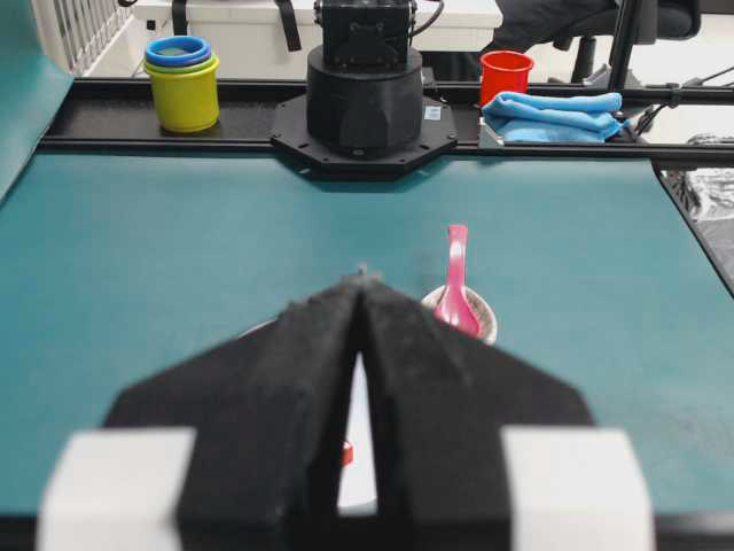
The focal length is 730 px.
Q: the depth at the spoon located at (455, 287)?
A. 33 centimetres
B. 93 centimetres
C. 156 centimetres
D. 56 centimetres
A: D.
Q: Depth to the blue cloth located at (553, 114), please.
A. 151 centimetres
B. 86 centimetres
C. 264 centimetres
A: B.
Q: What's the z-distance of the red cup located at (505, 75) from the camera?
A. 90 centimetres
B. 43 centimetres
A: A.
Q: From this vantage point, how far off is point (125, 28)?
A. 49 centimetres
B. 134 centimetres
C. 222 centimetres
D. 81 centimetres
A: B.
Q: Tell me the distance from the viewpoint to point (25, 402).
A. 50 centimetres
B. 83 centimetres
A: A.
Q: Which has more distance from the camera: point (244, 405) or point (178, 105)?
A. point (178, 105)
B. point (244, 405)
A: A.
